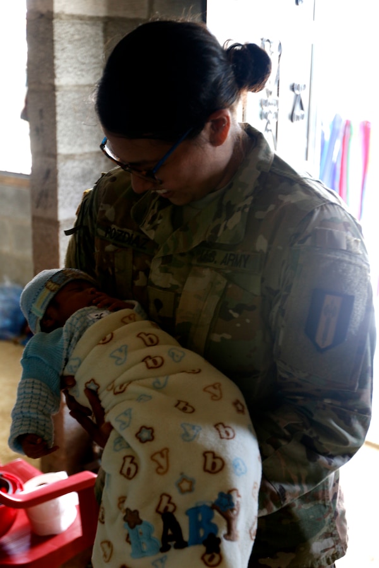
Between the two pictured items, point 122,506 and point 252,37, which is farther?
point 252,37

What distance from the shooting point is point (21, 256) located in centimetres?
442

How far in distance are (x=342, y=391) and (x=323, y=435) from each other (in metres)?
0.09

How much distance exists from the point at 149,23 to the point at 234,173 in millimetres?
335

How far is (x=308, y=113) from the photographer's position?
2768 mm

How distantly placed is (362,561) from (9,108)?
13.1 ft

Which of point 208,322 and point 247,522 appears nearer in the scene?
point 247,522

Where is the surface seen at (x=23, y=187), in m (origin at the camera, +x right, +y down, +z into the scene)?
(-1.19, -0.70, 4.21)

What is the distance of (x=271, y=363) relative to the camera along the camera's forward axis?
1178 mm

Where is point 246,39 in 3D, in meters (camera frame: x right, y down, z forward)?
(0.23, -0.99, 2.39)

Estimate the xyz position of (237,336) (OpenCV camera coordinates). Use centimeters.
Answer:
(10, 10, 116)

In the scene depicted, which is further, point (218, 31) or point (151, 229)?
point (218, 31)

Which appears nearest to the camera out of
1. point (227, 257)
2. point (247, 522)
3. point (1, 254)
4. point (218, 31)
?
point (247, 522)

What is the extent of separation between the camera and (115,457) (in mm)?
1078

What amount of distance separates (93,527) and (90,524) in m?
0.01

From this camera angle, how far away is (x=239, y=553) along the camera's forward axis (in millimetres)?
975

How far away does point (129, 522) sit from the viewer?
102 cm

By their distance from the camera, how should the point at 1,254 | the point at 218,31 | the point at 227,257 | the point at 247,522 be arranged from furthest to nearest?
the point at 1,254
the point at 218,31
the point at 227,257
the point at 247,522

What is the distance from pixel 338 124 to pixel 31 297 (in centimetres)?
184

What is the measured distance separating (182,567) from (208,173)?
73cm

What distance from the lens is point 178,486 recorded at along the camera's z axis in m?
1.00

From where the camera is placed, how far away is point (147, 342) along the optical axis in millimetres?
1224

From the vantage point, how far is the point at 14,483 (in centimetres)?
205
